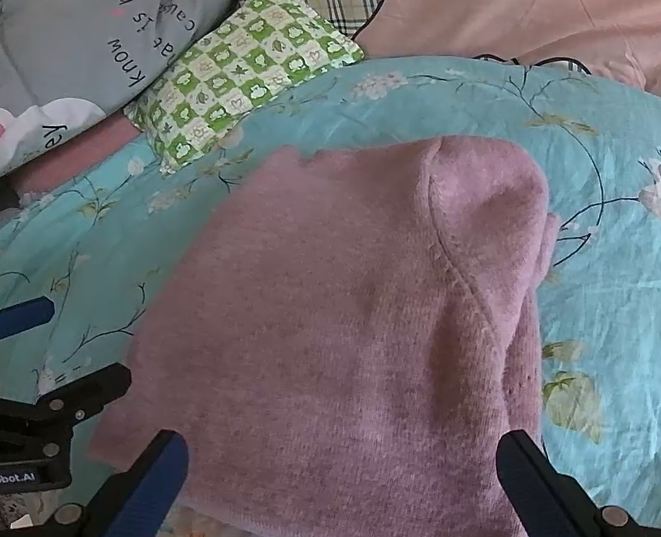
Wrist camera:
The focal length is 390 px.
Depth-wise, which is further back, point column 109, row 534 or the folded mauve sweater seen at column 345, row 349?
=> The folded mauve sweater seen at column 345, row 349
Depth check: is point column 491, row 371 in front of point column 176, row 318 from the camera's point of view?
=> Yes
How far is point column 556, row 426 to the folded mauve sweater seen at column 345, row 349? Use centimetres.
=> About 11.7 cm
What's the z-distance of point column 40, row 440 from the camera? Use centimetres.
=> About 11.0 cm
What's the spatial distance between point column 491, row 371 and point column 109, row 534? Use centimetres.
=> About 13.2 cm
